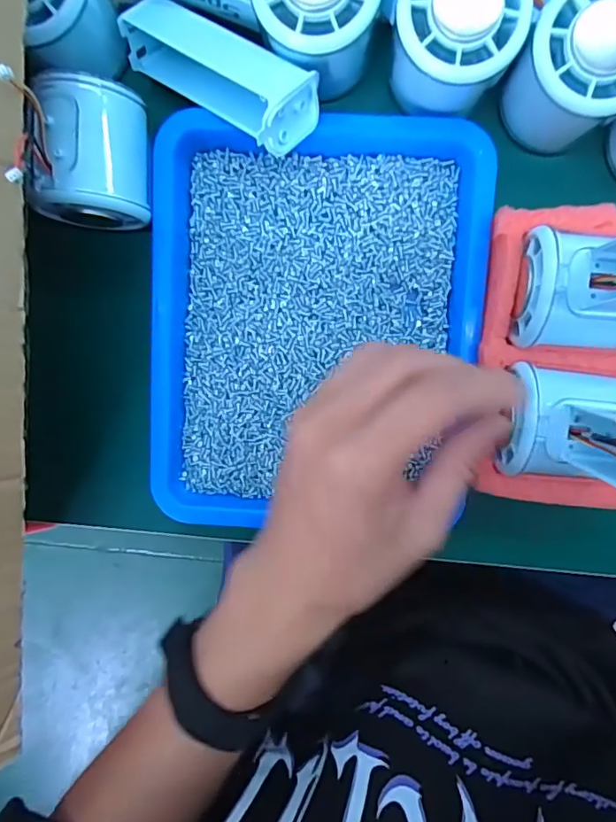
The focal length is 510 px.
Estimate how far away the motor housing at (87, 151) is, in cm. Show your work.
Endpoints: (85, 73), (86, 228)
True span ≈ 7.7 cm
Span in pixels = √((86 - 85)² + (228 - 73)²) = 155 px
Distance = focal length · true span / span in pixels = 510 · 7.7 / 155 = 25.3 cm
